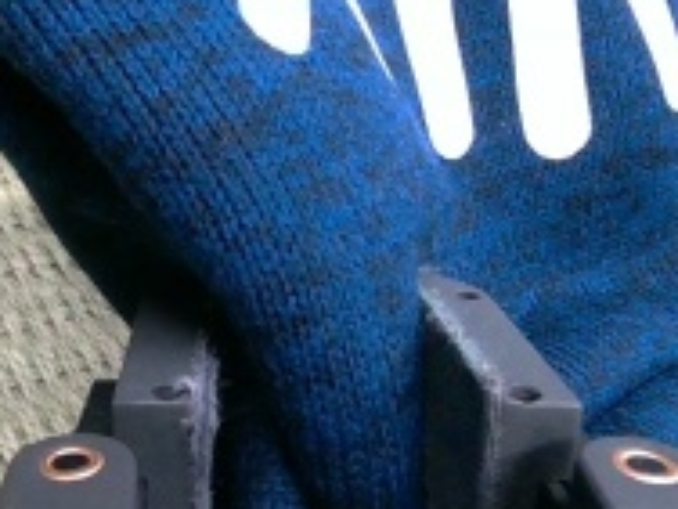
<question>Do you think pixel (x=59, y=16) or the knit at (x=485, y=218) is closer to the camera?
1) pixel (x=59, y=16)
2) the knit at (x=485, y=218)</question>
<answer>1</answer>
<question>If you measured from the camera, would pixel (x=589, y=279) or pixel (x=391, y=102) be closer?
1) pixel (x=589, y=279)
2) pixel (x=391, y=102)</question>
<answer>2</answer>
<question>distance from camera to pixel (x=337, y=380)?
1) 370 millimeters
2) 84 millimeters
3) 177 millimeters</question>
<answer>2</answer>
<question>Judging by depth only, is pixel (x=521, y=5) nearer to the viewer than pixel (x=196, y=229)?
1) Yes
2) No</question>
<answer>2</answer>
